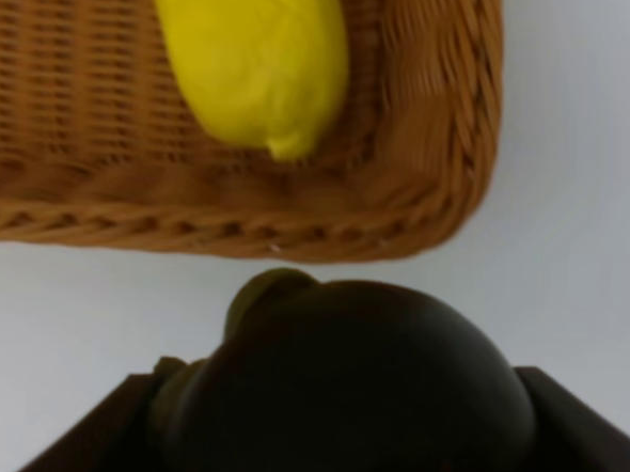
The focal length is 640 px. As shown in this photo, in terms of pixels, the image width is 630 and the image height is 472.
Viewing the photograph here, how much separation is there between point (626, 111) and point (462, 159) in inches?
4.17

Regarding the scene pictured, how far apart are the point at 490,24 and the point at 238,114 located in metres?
0.084

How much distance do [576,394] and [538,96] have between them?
7.48 inches

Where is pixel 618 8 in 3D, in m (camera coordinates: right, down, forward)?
(0.124, -0.093, 0.266)

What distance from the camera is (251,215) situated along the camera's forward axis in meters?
0.197

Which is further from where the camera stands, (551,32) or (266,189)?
(551,32)

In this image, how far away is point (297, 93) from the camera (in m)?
0.206

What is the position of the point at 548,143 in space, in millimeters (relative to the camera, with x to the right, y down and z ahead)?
(95, -38, 265)

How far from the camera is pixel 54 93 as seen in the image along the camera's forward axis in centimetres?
25.8

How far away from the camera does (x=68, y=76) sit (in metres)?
0.258

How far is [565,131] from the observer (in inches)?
10.43

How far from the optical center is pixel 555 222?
0.863ft

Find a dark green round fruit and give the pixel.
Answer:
(346, 409)

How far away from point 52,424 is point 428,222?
0.180 metres

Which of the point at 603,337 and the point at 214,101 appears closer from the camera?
the point at 214,101

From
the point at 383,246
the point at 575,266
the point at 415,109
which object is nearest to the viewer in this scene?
the point at 383,246

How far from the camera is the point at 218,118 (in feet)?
0.707

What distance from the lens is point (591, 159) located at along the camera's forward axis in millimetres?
264
